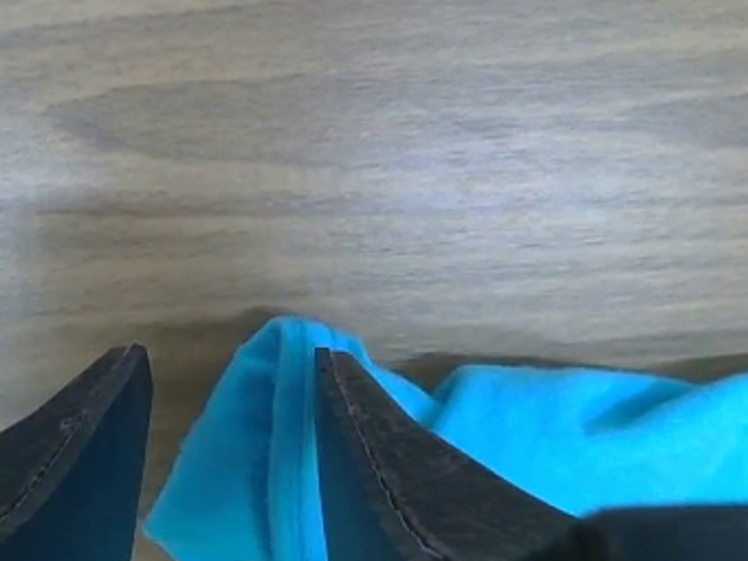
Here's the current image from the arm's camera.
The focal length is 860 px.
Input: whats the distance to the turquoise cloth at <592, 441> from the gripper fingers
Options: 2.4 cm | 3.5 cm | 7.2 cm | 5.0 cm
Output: 7.2 cm
